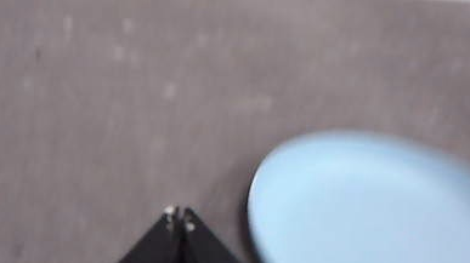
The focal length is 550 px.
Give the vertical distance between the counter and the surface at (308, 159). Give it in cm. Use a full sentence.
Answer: Measured up from the counter, the surface at (308, 159) is at 2.3 cm.
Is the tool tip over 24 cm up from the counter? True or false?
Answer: False
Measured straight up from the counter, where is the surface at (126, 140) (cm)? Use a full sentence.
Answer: Measured up from the counter, the surface at (126, 140) is at 0.0 cm.
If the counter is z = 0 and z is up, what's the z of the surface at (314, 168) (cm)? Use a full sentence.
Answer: Measured up from the counter, the surface at (314, 168) is at 1.9 cm.
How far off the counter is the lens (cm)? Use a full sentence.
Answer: The lens's height over the counter is 23.3 cm.
